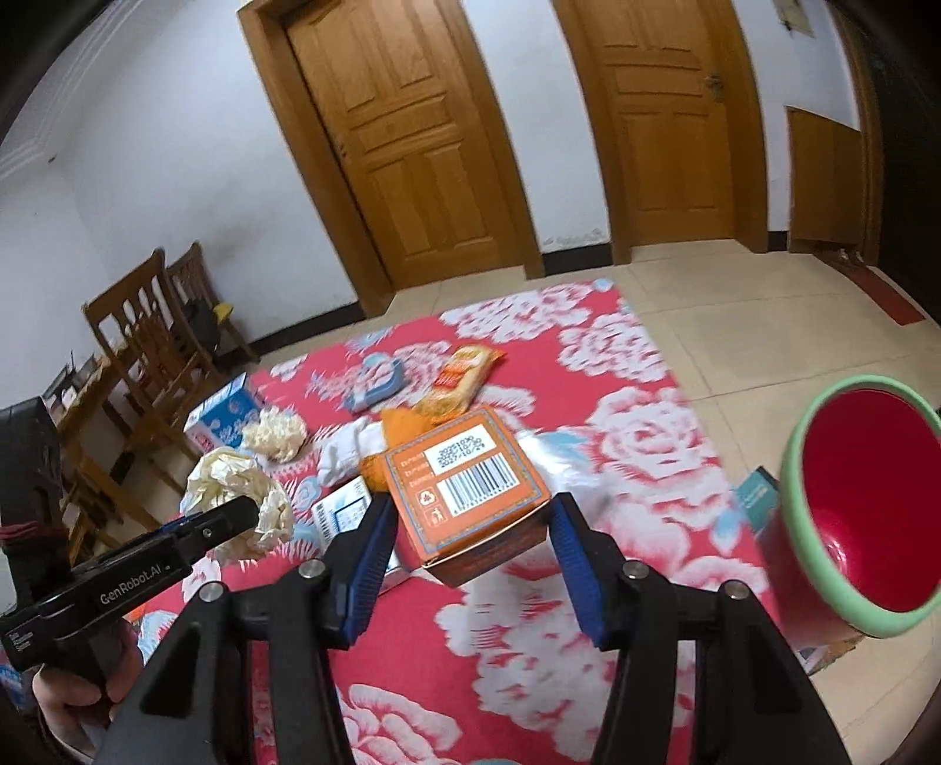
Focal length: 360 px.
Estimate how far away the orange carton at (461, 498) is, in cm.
11.0
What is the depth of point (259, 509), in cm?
17.1
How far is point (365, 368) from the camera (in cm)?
42.2
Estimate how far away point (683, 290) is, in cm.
130.0
